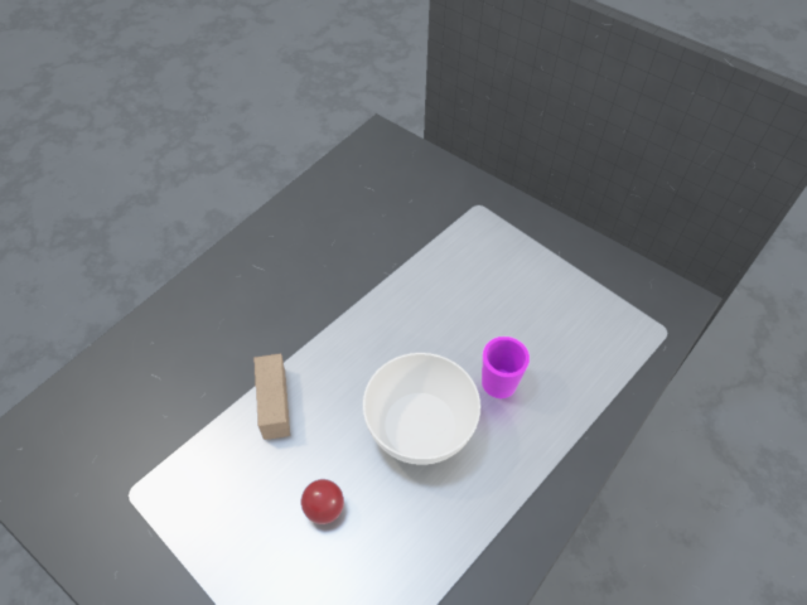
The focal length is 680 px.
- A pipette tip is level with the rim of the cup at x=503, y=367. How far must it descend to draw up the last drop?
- 5.6cm
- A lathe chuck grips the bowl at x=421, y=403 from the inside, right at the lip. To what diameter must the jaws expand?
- 11.5cm
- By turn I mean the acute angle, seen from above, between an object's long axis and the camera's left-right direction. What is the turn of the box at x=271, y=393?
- 80 degrees
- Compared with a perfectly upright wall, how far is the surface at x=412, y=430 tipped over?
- 90 degrees
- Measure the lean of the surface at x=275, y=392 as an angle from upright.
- 90 degrees
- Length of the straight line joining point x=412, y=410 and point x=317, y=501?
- 14.8cm
